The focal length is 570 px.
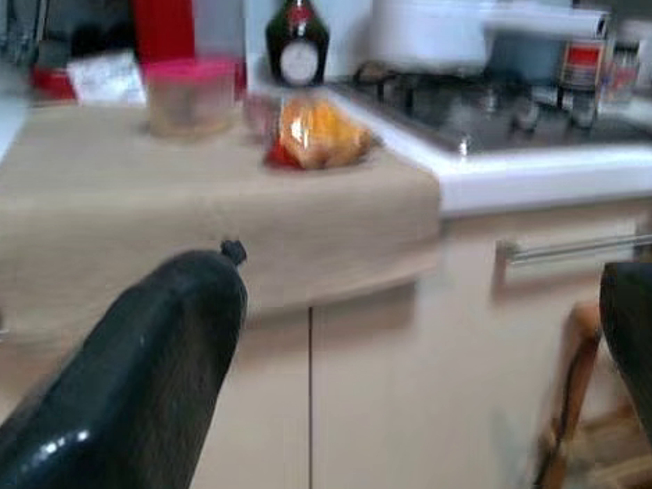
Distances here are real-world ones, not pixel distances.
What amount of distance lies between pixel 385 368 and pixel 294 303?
15.0cm

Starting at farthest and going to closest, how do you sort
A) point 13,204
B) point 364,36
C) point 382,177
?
point 364,36 → point 382,177 → point 13,204

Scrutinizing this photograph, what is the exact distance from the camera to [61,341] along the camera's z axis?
1.342 feet

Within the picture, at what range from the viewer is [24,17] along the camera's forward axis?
0.69 metres

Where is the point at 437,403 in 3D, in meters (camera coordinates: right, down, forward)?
(0.118, 0.168, 0.597)

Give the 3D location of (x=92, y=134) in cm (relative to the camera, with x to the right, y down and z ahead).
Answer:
(-21.8, -10.4, 54.7)

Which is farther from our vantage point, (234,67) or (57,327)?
(234,67)

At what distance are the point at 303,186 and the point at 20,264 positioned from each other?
0.644 ft

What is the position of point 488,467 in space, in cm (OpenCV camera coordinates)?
(19.4, 26.6, 67.0)

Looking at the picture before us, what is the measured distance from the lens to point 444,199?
19.08 inches

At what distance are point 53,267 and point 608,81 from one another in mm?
819

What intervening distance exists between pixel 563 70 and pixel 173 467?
3.065 ft

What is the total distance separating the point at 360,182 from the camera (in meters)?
0.45

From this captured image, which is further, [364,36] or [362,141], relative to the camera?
[364,36]

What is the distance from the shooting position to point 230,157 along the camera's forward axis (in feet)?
1.61

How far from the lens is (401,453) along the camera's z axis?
61.1cm

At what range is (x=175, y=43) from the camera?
0.68 metres

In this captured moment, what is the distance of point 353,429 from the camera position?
576mm

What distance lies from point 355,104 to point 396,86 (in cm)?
6.6

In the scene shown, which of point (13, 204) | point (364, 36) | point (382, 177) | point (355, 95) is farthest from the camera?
point (364, 36)

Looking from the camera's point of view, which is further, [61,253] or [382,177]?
[382,177]

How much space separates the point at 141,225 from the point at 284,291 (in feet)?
0.39

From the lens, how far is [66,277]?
39.5 centimetres
